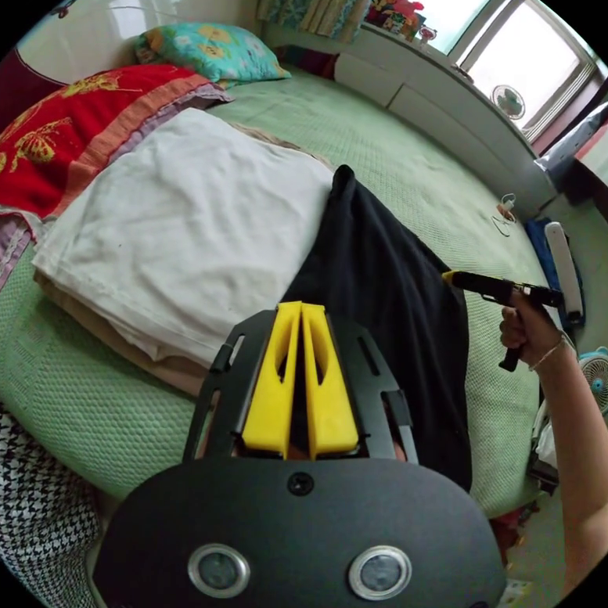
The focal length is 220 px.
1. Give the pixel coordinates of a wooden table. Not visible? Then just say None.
None
